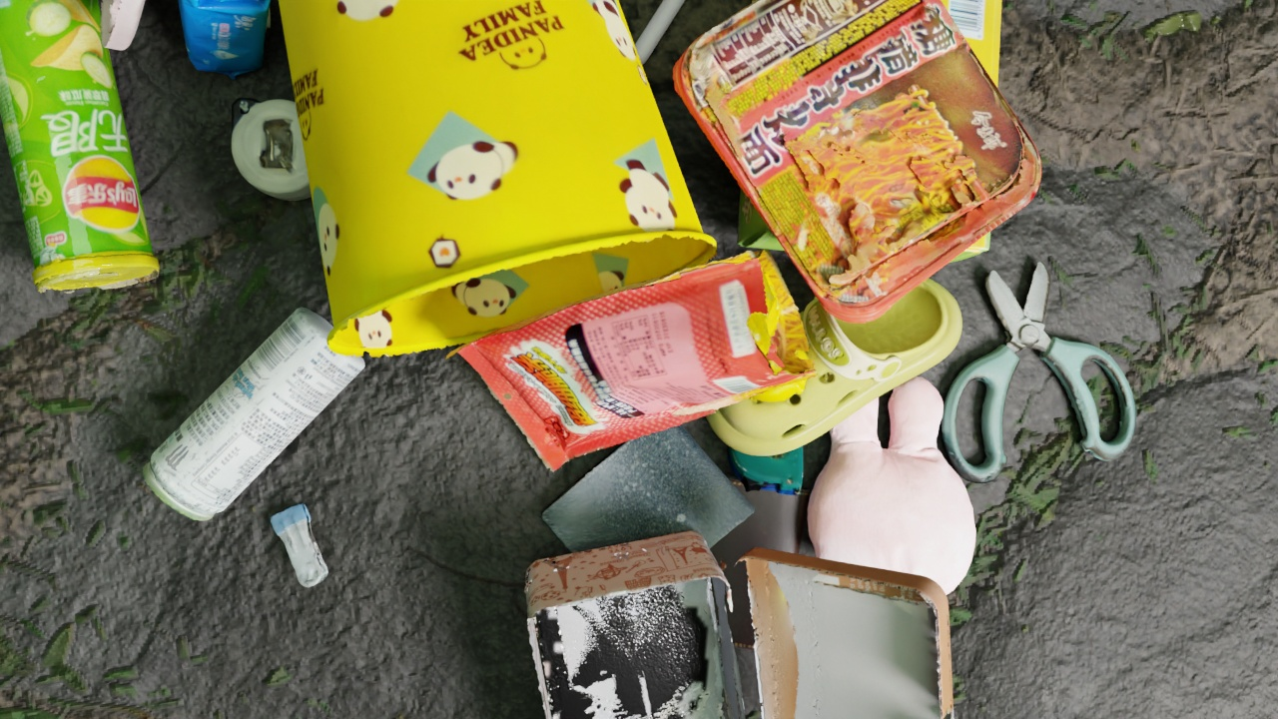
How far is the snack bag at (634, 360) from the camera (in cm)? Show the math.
Opposite edges: (505, 409), (796, 306)
Actual size ≈ 19.4 cm
Size in pixels = √((796 - 505)² + (409 - 306)²) = 309 px
Focal length ≈ 920 px
Distance from the camera = focal length · actual size / size in pixels = 920 · 19.4 / 309 = 57.8 cm
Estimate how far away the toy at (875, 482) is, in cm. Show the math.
Opposite edges: (915, 377), (916, 576)
Actual size ≈ 14.0 cm
Size in pixels = √((916 - 915)² + (576 - 377)²) = 199 px
Distance from the camera = focal length · actual size / size in pixels = 920 · 14.0 / 199 = 64.7 cm
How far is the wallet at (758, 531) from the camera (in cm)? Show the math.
Opposite edges: (806, 492), (731, 627)
Actual size ≈ 11.1 cm
Size in pixels = √((806 - 731)² + (627 - 492)²) = 154 px
Distance from the camera = focal length · actual size / size in pixels = 920 · 11.1 / 154 = 66.3 cm
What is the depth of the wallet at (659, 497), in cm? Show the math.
Opposite edges: (566, 548), (696, 441)
Actual size ≈ 11.8 cm
Size in pixels = √((696 - 566)² + (548 - 441)²) = 168 px
Distance from the camera = focal length · actual size / size in pixels = 920 · 11.8 / 168 = 64.6 cm
